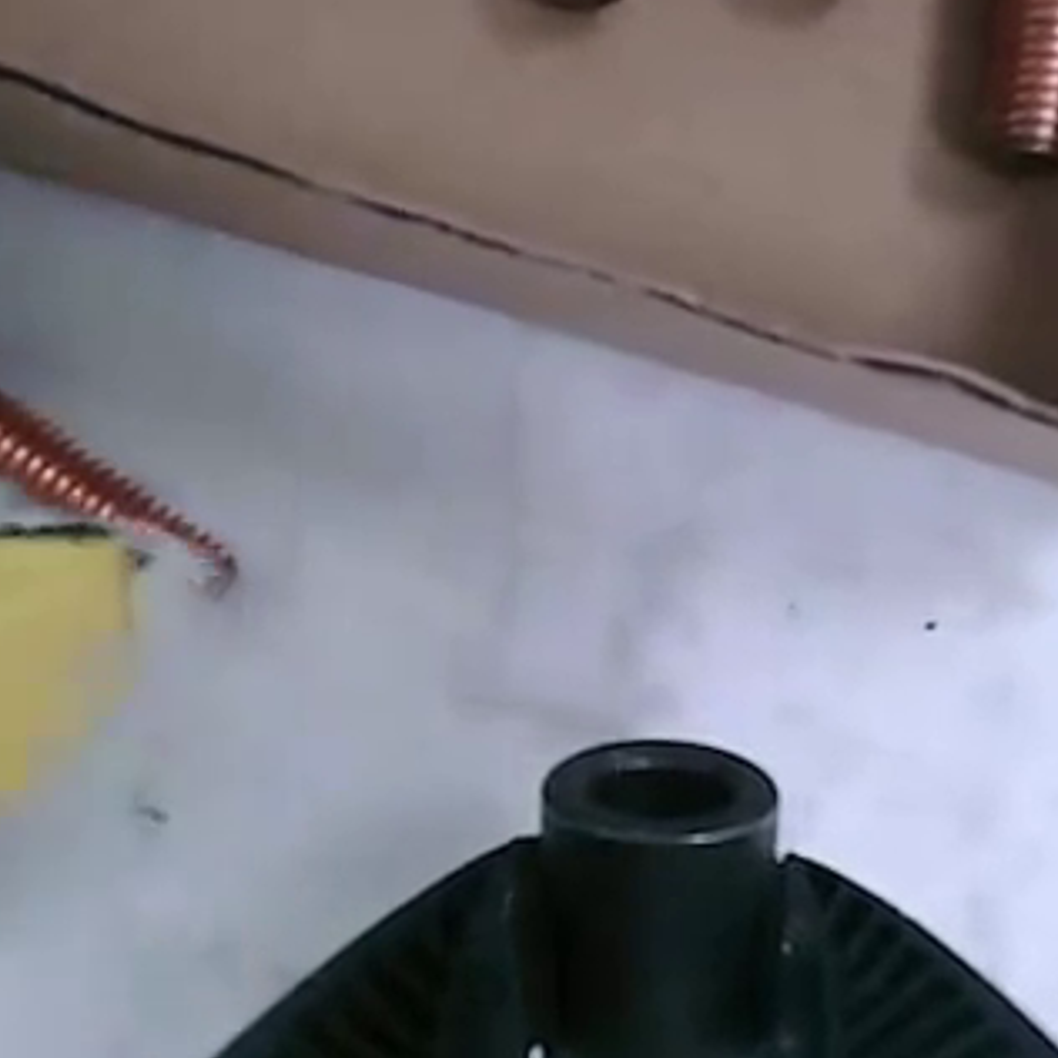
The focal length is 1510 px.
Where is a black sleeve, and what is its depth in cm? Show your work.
Pixel: (657, 1016)
Edge pixels: (547, 982), (778, 982)
Apparent size = 778 - 547 = 231 px
Real size: about 1.9 cm
Depth = focal length * real size / apparent size = 1510 * 1.9 / 231 = 12.4 cm
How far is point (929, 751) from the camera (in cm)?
15.4
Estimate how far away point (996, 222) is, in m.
0.152
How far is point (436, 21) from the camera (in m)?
0.146
